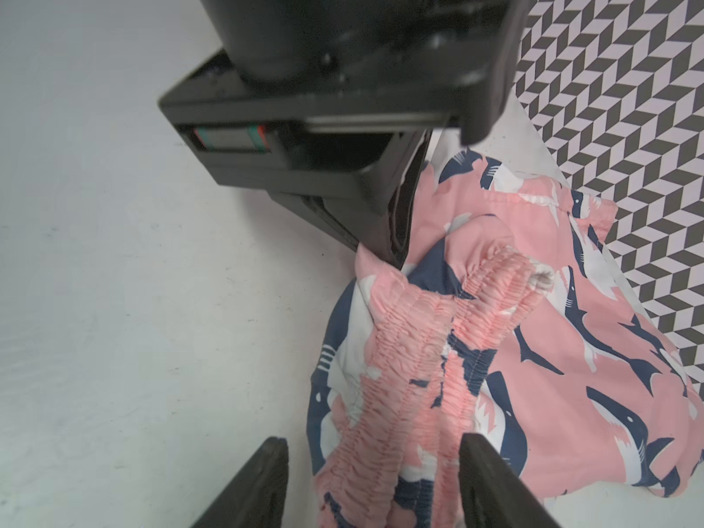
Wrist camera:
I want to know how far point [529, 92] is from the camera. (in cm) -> 55.5
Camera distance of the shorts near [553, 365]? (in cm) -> 20.6
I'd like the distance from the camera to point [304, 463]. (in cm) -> 14.1
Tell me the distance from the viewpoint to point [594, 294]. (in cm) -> 27.2
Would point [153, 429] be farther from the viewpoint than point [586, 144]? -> no
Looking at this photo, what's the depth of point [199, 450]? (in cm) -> 12.1
